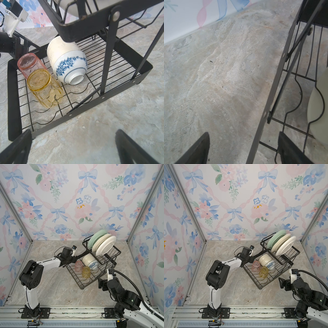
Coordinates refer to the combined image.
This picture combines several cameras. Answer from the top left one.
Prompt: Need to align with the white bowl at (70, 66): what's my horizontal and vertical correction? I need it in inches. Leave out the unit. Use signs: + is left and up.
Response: [0.3, 0.3]

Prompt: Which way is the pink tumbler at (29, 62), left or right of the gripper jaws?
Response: left

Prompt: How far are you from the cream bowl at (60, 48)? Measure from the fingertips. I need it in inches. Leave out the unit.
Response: 9.1

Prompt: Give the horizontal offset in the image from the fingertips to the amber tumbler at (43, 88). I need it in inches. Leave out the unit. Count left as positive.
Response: 2.8

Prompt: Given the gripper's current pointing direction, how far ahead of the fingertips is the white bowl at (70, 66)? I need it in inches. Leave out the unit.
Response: 7.4

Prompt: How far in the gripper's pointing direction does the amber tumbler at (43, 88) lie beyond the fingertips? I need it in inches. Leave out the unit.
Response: 5.3

